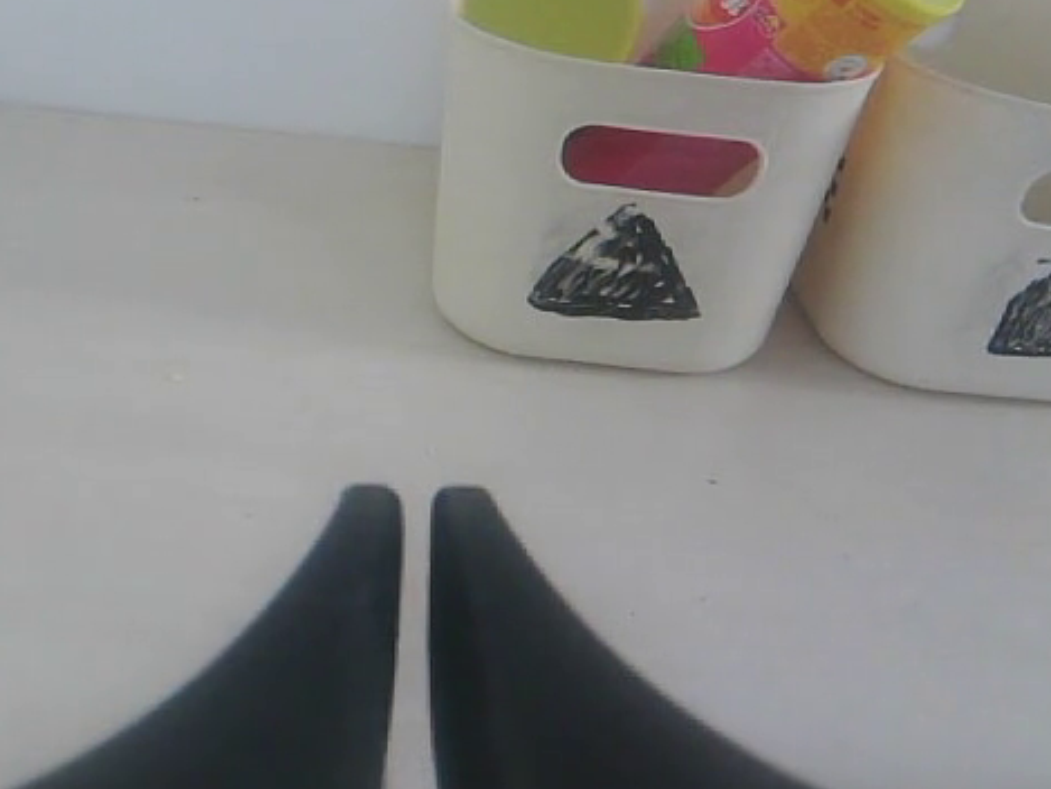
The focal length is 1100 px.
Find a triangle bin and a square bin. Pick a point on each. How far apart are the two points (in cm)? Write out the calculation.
Triangle bin: pixel (637, 158), depth ≈ 42.7 cm
Square bin: pixel (1031, 205), depth ≈ 44.5 cm
Offset across the image ≈ 16.1 cm
Depth offset = 44.5 - 42.7 = 1.8 cm
Distance = √(offset across the image² + depth offset²) = √(16.1² + 1.8²) = 16.2 cm
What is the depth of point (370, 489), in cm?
40.5
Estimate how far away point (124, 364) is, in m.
0.459
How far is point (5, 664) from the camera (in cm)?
32.8
